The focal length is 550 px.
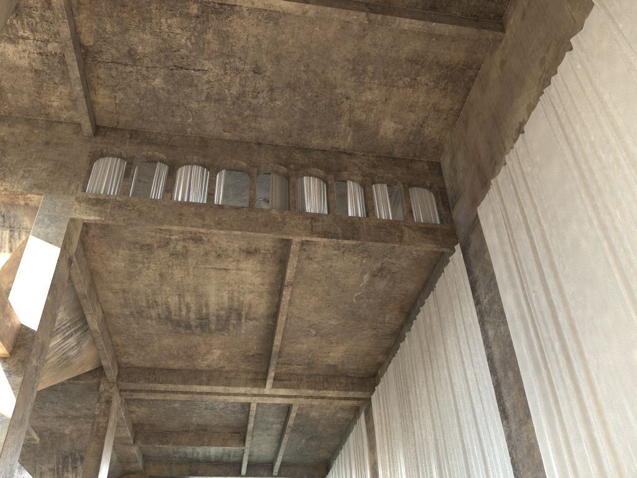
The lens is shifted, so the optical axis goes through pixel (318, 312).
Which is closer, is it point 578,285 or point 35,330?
point 578,285

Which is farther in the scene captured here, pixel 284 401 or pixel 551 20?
pixel 284 401

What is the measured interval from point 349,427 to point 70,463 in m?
10.5

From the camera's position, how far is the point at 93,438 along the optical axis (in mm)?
15563

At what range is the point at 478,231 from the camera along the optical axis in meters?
10.9

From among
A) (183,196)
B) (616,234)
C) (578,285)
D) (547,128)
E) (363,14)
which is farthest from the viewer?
(183,196)

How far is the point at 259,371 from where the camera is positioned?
17455mm

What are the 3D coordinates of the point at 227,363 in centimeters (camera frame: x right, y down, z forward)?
(-282, 156, 1695)

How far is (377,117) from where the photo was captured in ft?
40.1

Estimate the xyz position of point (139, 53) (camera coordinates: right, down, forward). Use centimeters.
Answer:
(-352, -512, 1077)

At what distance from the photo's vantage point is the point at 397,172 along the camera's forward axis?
1287 cm

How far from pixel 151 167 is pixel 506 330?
11192 millimetres

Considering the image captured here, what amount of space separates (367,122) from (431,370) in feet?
19.0

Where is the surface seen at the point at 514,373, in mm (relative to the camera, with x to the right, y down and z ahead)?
(3304, 1026, 9232)

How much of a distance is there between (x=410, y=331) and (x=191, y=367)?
280 inches

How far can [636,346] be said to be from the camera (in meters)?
6.24

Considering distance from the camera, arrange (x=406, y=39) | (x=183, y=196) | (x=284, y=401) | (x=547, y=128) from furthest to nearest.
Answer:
1. (x=284, y=401)
2. (x=183, y=196)
3. (x=406, y=39)
4. (x=547, y=128)

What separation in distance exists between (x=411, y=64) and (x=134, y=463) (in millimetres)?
18890

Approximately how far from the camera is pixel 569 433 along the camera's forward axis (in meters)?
7.31

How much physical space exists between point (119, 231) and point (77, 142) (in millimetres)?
2100

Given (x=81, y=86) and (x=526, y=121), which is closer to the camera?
(x=526, y=121)

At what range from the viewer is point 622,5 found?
269 inches

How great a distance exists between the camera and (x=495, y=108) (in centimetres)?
1052
